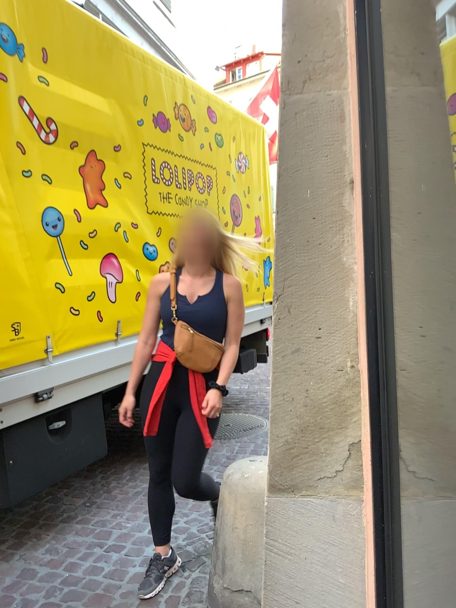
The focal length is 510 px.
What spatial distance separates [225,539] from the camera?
188cm

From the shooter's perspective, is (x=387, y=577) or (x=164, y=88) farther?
(x=164, y=88)

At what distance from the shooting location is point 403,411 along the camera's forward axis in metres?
1.07

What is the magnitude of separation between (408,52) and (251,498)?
1.47 meters

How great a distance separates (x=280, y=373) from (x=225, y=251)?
109 centimetres

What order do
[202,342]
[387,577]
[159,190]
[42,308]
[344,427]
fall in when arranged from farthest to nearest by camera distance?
[159,190]
[42,308]
[202,342]
[344,427]
[387,577]

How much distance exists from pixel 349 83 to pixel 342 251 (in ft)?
1.23

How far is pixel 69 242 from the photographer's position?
258 cm

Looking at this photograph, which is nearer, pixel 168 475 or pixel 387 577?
pixel 387 577

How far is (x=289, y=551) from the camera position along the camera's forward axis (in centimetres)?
113

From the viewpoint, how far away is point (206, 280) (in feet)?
7.04

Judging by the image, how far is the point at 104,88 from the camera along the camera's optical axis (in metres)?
2.88

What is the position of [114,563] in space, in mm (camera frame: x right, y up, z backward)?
(-518, -1174, -2285)

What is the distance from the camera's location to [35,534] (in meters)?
2.57

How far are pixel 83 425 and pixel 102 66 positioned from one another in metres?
1.99

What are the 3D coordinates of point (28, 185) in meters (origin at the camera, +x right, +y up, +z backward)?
(-0.93, 0.54, -2.35)

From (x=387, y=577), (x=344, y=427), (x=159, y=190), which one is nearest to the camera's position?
(x=387, y=577)

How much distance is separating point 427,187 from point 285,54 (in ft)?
1.48

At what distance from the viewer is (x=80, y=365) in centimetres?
265

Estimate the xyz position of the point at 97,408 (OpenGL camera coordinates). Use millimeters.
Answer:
(-735, -593, -2832)

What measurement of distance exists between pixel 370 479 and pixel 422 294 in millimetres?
394

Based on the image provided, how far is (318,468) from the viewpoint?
1.13 metres

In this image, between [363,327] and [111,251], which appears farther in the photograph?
[111,251]
